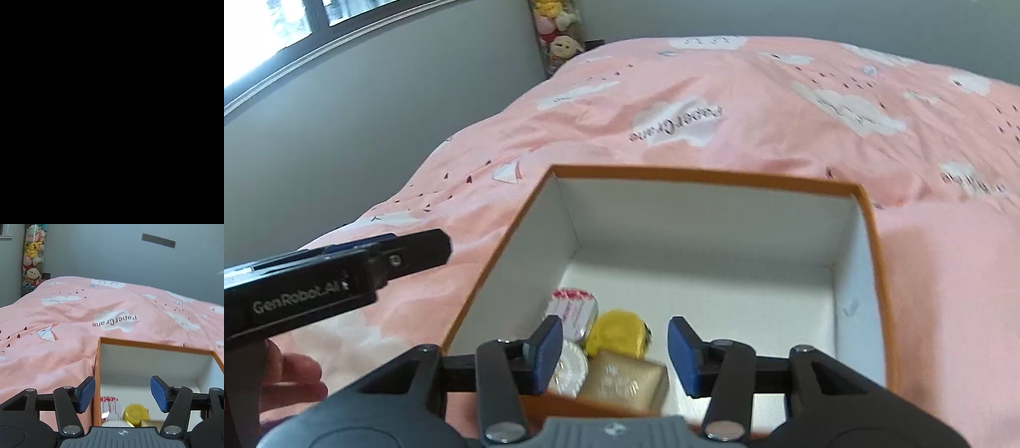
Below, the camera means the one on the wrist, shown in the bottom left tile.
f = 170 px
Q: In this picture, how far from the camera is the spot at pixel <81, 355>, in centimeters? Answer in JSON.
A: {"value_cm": 41.9}
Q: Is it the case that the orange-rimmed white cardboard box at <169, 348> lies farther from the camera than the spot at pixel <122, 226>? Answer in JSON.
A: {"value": false}
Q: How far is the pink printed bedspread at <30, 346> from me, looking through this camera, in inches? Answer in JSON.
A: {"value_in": 16.2}
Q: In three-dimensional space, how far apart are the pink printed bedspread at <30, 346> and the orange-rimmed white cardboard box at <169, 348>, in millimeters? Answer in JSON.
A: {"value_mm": 348}
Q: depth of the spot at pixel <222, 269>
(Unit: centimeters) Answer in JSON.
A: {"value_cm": 194.5}
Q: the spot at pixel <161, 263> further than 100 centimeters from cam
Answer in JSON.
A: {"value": true}
